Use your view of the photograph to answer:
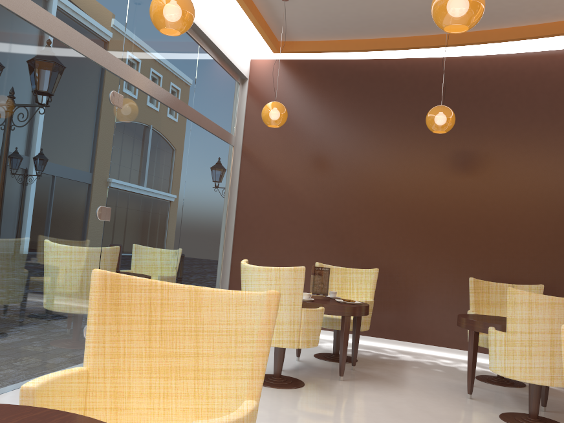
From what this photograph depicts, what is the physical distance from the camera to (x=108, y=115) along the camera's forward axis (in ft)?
15.8

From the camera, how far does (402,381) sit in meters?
5.44

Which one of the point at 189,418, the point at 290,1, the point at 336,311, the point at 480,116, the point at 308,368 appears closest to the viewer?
the point at 189,418

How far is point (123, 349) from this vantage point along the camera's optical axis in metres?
2.06

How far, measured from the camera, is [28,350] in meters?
4.03

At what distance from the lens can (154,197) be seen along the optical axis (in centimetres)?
580

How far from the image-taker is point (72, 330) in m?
4.55

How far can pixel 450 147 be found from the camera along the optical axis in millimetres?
7385

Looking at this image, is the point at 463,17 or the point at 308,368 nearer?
the point at 463,17

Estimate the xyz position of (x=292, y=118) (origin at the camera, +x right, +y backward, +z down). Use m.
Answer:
(0.15, -8.03, -1.31)

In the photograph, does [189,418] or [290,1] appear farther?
[290,1]

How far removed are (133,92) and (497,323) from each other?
381 centimetres

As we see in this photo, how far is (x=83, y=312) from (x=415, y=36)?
5.30 metres

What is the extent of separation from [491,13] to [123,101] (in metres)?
4.26

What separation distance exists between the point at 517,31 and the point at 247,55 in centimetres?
350

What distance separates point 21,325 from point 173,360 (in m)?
2.34

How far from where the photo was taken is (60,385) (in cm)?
187

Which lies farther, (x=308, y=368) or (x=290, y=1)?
(x=290, y=1)

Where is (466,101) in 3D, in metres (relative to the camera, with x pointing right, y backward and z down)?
(2.34, -7.36, -1.40)

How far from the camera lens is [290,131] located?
26.3 feet

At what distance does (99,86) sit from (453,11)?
112 inches

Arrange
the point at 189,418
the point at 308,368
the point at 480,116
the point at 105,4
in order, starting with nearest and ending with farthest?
the point at 189,418 < the point at 105,4 < the point at 308,368 < the point at 480,116

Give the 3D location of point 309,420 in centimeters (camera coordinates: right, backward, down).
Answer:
(19, -392, 142)
